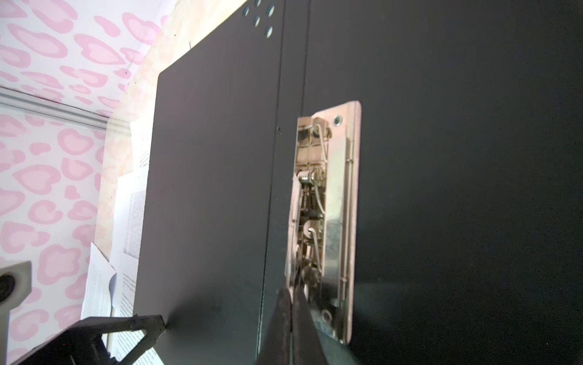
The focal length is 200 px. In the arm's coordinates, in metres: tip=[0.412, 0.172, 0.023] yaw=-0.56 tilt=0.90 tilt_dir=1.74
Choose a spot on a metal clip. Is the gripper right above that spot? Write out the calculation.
Metal clip: at (328, 205)
Spot straight below the gripper: (303, 291)
Error right in the picture ~ 0.017 m
Error up in the picture ~ 0.040 m
Picture right, in the arm's axes = (cos(yaw), sin(yaw)) = (cos(-0.56), sin(-0.56)) = (0.847, -0.531)
Picture up, in the arm's axes = (-sin(yaw), cos(yaw)) = (0.531, 0.847)
Move = error right * picture right + error up * picture up = 0.017 * (0.847, -0.531) + 0.040 * (0.531, 0.847) = (0.036, 0.025) m
New position = tip + move = (0.412, 0.172) + (0.036, 0.025) = (0.448, 0.197) m
Distance to move = sqrt(0.036**2 + 0.025**2) = 0.044 m
Lined up (within 0.02 m)? 0.044 >= 0.02, so no
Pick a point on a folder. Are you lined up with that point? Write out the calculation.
Folder: at (214, 158)
Spot straight below the gripper: (303, 291)
Error right in the picture ~ -0.091 m
Error up in the picture ~ 0.082 m
Picture right, in the arm's axes = (cos(yaw), sin(yaw)) = (cos(-0.56), sin(-0.56)) = (0.847, -0.531)
Picture up, in the arm's axes = (-sin(yaw), cos(yaw)) = (0.531, 0.847)
Move = error right * picture right + error up * picture up = -0.091 * (0.847, -0.531) + 0.082 * (0.531, 0.847) = (-0.034, 0.118) m
New position = tip + move = (0.412, 0.172) + (-0.034, 0.118) = (0.378, 0.290) m
Distance to move = sqrt((-0.034)**2 + 0.118**2) = 0.123 m
Lined up (within 0.02 m)? 0.123 >= 0.02, so no
